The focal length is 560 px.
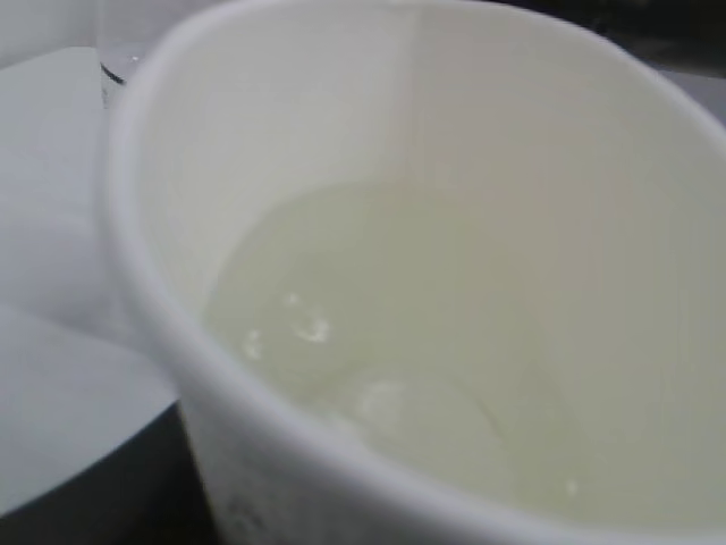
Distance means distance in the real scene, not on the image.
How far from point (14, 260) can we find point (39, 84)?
185mm

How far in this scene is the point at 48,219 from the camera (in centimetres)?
27.9

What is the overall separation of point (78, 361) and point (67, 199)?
0.365 ft

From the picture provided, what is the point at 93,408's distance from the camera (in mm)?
205

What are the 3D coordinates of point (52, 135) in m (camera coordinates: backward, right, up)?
(-0.337, -0.186, 0.071)

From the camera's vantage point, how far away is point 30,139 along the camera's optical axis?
0.330 meters

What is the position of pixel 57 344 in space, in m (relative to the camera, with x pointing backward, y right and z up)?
(-0.223, -0.121, -0.036)

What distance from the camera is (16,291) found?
0.785 ft

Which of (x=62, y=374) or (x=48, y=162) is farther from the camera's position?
(x=48, y=162)

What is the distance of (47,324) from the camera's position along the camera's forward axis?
22.9cm

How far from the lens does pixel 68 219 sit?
0.923 feet

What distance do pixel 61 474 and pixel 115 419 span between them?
0.96 inches

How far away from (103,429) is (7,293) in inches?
3.26

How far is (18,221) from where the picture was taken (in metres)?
0.274

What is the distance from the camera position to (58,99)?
372 millimetres

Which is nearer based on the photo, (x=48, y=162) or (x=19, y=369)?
(x=19, y=369)

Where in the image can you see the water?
(374, 329)
